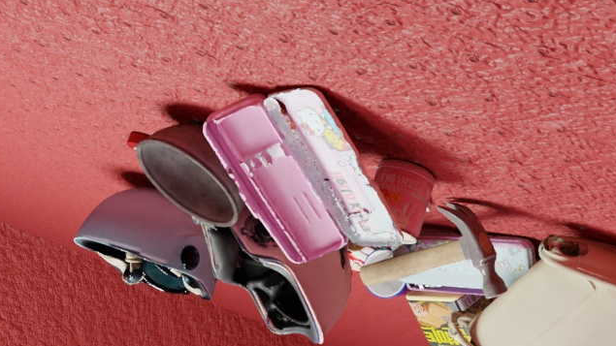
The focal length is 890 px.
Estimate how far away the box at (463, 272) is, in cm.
120.0
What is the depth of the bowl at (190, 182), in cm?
106.2
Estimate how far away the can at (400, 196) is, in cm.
97.8
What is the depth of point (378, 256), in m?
1.311
